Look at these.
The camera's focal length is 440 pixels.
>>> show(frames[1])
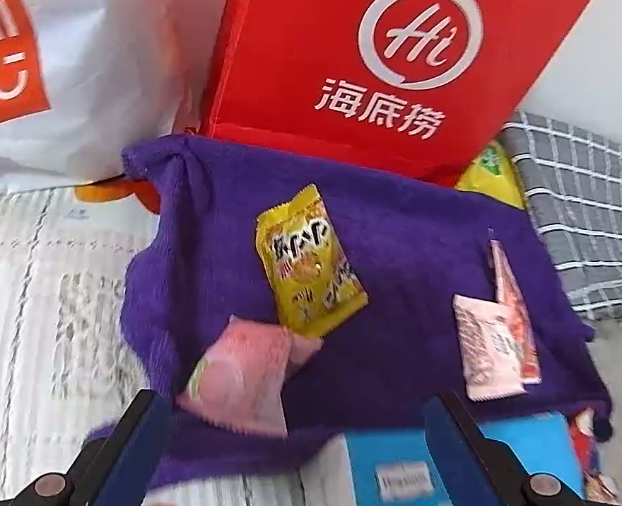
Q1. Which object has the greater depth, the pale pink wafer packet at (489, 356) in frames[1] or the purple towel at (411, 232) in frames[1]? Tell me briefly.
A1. the purple towel

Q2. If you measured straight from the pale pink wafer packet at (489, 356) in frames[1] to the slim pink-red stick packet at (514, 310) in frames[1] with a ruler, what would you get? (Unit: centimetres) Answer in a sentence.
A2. It comes to 5.6cm.

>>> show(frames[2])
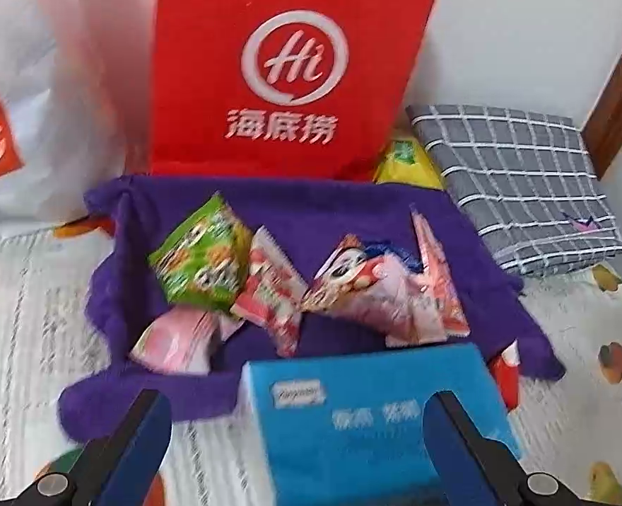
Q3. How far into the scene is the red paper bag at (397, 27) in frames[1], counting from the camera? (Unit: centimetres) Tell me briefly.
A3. Looks like 24.2cm.

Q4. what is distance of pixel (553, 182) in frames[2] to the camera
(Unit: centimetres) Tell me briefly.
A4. Looks like 53.9cm.

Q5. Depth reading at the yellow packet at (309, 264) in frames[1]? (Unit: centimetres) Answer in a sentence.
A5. It's 24.1cm away.

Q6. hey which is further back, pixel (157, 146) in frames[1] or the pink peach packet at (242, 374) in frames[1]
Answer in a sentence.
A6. It would be pixel (157, 146) in frames[1].

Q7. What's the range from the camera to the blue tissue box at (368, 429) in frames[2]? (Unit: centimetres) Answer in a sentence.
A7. It's about 20.6cm away.

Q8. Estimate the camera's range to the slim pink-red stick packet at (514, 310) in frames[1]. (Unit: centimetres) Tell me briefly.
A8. About 31.2cm.

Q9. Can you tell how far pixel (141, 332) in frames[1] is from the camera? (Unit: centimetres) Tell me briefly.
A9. Maybe 19.0cm.

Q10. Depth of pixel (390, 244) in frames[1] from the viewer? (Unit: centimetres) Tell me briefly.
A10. 33.5cm, roughly.

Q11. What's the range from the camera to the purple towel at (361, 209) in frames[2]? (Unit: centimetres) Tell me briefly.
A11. 43.1cm or so.

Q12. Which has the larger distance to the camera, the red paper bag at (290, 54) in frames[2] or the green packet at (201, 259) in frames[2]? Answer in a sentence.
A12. That's the red paper bag.

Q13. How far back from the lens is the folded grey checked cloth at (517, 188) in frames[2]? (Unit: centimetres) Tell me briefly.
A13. About 49.6cm from the camera.

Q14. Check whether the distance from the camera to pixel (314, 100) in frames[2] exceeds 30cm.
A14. Yes.

